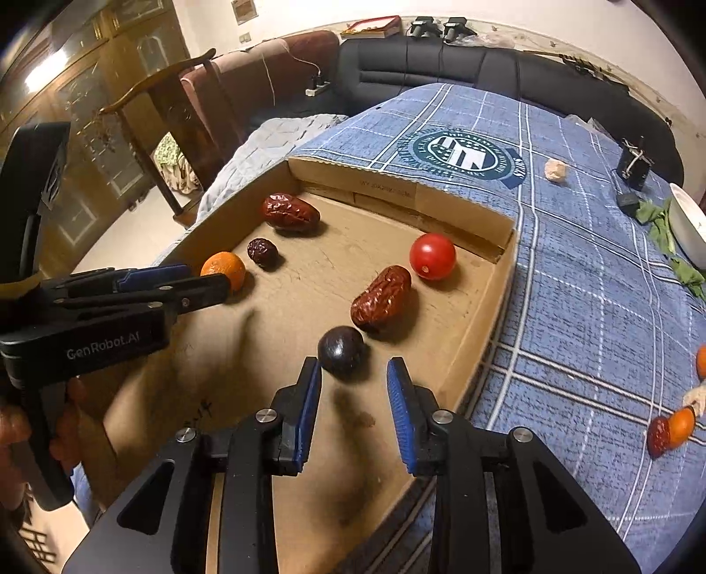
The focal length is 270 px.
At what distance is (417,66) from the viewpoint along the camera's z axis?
2.868 ft

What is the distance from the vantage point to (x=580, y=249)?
0.165 meters

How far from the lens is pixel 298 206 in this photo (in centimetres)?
19.1

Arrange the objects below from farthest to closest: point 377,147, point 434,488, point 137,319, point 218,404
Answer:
point 377,147
point 218,404
point 434,488
point 137,319

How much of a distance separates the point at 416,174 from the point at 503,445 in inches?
9.29

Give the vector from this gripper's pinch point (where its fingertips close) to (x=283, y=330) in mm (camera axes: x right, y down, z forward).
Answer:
(-42, -15, 31)

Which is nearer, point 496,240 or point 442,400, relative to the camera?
point 442,400

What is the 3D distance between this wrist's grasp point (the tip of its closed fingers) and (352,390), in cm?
1.5

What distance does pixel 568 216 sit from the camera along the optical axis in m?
0.187

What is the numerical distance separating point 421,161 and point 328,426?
25.2cm

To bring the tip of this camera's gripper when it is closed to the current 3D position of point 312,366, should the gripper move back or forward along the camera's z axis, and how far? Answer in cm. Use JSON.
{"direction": "back", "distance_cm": 2.4}

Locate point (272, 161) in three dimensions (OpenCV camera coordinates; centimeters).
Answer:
(-20.5, -34.9, 63.3)

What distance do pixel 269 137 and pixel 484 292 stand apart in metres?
0.854

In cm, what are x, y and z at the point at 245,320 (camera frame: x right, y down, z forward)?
(-6.8, 1.7, 16.7)

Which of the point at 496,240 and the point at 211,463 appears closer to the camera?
the point at 211,463

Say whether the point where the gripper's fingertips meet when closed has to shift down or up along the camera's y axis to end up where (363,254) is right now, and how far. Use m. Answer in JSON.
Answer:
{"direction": "up", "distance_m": 0.065}

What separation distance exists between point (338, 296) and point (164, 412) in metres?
0.141

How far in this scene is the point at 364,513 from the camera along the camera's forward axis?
9.9 cm

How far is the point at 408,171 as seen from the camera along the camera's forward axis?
0.793 feet

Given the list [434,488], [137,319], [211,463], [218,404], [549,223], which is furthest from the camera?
[549,223]

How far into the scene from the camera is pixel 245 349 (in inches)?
6.11

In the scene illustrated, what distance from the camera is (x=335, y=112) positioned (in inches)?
45.22

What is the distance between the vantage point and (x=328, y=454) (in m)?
0.118

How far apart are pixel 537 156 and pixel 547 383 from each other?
0.939 feet

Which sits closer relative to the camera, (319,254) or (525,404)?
(525,404)

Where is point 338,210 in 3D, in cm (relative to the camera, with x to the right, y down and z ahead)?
(-1.0, -6.9, 21.6)

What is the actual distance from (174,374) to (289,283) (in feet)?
0.339
